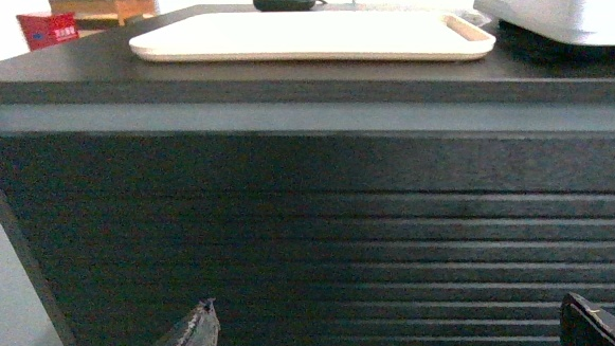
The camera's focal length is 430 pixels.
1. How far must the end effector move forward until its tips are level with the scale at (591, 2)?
Around 25.6 cm.
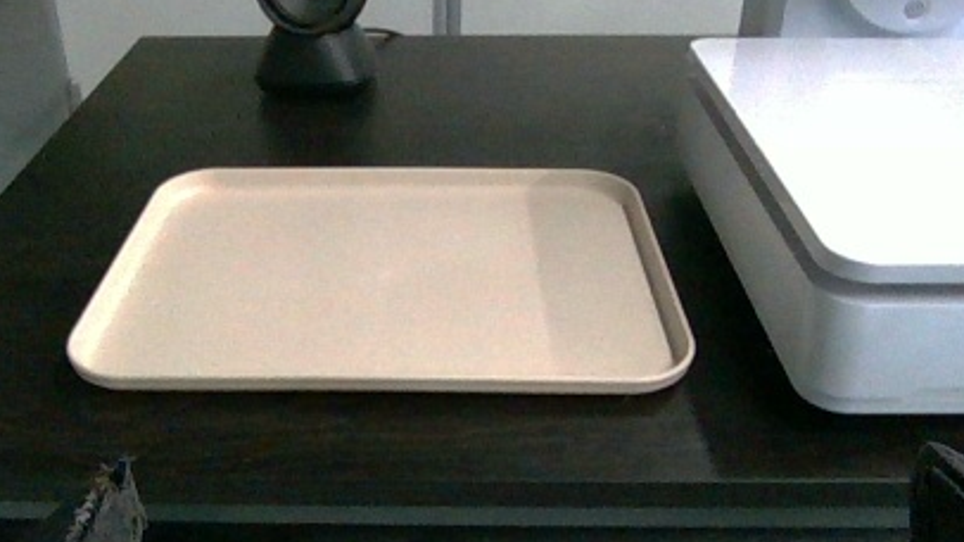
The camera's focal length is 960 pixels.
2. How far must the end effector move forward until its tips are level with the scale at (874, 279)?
Around 24.4 cm.
